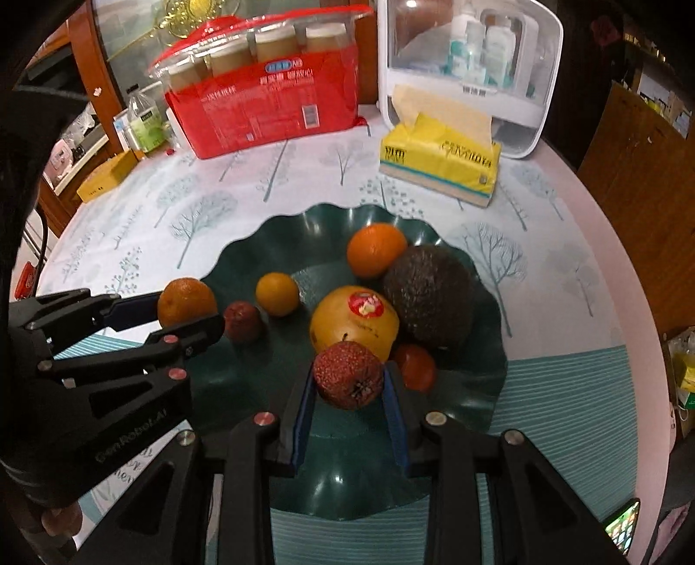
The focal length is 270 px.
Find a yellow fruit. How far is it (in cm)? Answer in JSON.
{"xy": [354, 320], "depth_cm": 13.7}
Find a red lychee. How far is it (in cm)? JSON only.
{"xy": [349, 374], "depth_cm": 10.4}
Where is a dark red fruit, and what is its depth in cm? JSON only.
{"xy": [242, 320], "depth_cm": 17.4}
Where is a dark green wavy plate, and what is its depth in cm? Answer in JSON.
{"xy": [261, 244], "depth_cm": 22.0}
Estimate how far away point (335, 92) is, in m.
0.296
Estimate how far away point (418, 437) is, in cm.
7.1
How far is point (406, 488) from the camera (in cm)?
12.1
